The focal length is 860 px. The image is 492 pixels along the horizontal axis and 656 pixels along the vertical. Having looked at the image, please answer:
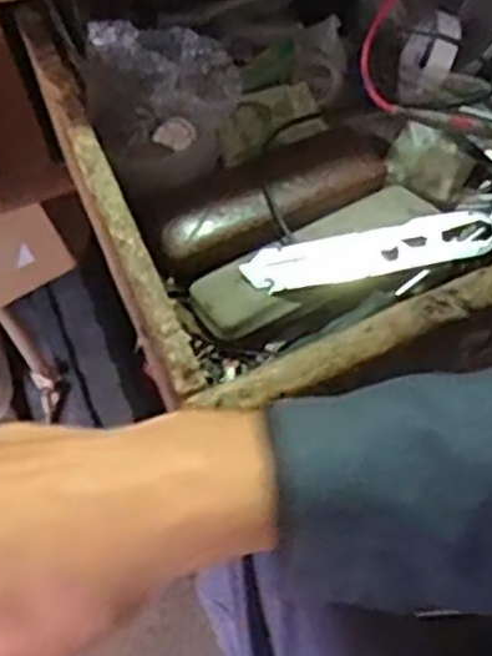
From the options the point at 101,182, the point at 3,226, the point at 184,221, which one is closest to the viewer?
the point at 101,182

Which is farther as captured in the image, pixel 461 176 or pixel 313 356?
pixel 461 176

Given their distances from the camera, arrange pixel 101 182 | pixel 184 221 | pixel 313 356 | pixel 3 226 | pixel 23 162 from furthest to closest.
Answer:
pixel 3 226 > pixel 23 162 > pixel 184 221 > pixel 101 182 > pixel 313 356

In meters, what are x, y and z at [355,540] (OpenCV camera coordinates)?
(0.035, 0.068, 0.285)

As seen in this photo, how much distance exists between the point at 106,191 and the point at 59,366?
0.45 m

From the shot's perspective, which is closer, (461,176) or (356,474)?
(356,474)

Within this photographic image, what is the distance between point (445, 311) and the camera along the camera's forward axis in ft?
1.30

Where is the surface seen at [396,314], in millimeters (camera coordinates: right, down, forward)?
(68, -6, 392)

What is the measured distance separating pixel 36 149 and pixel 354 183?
21.8 cm

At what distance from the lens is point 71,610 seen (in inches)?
10.92

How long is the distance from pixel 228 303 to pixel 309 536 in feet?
0.72

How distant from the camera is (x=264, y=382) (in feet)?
1.25

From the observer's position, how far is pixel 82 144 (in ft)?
1.49

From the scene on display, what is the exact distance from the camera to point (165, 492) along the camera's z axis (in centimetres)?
28.0

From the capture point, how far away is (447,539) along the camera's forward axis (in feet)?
0.95

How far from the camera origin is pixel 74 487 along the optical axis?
0.28 metres

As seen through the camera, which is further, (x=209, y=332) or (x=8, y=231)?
(x=8, y=231)

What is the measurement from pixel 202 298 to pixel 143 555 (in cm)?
23.7

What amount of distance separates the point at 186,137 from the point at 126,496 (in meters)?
0.28

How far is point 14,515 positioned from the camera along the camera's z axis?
282 millimetres

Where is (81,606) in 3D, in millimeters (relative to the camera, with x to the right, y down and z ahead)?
(-52, 87, 277)

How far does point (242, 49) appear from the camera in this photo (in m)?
0.56

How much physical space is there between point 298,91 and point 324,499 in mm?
362
